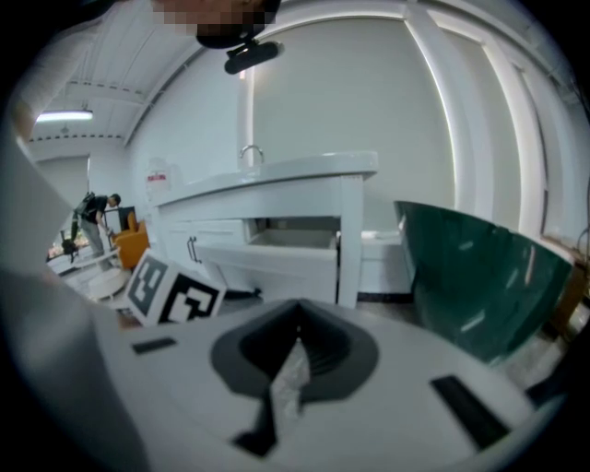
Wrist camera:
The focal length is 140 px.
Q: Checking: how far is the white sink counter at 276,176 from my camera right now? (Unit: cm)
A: Approximately 33.5 centimeters.
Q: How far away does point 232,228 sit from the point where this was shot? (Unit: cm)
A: Approximately 42.8 centimeters.
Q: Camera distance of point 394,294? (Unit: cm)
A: Approximately 77.9 centimeters.
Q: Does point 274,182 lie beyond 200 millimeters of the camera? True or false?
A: True.
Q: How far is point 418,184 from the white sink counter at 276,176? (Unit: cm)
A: Approximately 96.7 centimeters.
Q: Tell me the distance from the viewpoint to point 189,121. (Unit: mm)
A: Approximately 949 millimeters.
